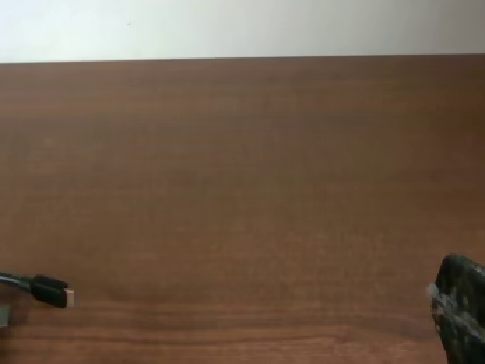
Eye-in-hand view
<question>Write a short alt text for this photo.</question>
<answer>A mostly bare brown wooden surface against a pale wall, with dark objects poking in at the left and right edges.</answer>
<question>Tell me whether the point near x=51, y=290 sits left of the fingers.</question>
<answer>yep</answer>
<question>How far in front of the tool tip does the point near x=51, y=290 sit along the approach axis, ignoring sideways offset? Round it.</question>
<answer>about 14 centimetres</answer>
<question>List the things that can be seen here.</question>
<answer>A brown wooden surface, a pale background, a black cable end, a small pale grey item at the left edge and a dark scuffed shape at the lower right.</answer>
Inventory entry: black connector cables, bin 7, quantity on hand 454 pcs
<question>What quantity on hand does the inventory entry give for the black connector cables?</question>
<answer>454 pcs</answer>
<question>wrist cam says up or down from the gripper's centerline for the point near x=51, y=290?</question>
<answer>down</answer>
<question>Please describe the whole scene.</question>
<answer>A brown wood-grain surface fills most of the view, with a pale wall or background along the top. A black cable end with a light-coloured tip comes in from the left edge, near a small pale grey item. A dark, scuffed shape, probably part of the gripper, shows at the lower right.</answer>
